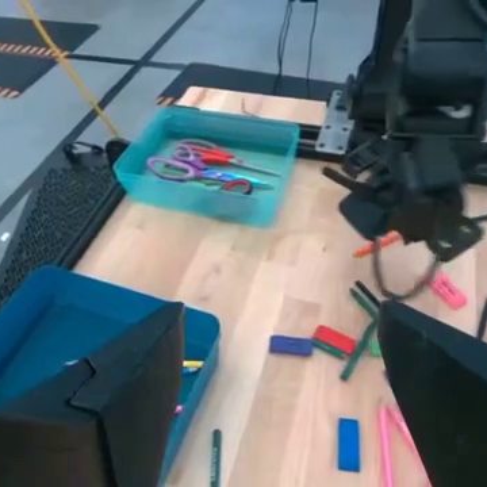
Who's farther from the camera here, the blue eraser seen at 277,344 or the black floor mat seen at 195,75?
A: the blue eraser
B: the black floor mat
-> B: the black floor mat
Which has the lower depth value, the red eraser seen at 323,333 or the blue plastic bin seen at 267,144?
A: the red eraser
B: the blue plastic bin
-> A: the red eraser
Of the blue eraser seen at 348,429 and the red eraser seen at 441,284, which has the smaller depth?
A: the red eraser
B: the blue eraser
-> B: the blue eraser
